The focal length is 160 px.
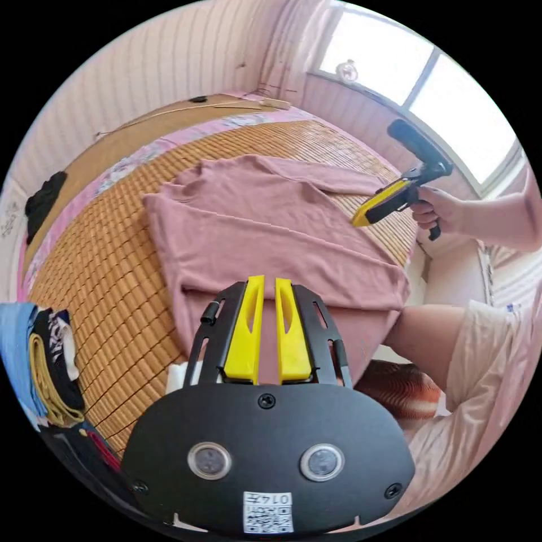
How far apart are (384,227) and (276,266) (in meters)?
0.419

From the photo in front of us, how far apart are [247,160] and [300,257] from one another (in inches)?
13.56

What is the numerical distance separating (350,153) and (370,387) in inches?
39.81

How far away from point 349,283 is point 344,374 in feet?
0.973

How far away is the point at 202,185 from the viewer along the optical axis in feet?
1.108

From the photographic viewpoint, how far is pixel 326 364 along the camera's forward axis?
2.48 inches

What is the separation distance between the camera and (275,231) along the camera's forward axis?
0.334 meters

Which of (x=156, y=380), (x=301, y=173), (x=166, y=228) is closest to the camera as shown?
(x=156, y=380)

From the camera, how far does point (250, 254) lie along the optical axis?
30.7 centimetres

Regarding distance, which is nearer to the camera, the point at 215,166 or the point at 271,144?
the point at 215,166

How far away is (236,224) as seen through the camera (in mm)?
327

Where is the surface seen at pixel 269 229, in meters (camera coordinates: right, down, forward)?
(-0.010, -0.102, 0.334)

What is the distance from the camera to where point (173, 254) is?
0.914ft

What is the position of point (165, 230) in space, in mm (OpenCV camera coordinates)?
(-237, -101, 290)

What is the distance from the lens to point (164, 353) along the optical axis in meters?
0.219

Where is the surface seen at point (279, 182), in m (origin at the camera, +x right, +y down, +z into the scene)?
(0.015, -0.260, 0.391)

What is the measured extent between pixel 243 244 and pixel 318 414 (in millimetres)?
303

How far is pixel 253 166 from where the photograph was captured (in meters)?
0.398

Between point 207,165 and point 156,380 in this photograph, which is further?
point 207,165

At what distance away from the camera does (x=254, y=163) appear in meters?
0.398

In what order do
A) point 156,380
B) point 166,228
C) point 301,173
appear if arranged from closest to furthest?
point 156,380 < point 166,228 < point 301,173

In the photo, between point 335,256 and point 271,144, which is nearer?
point 335,256

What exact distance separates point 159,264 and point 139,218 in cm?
16.1
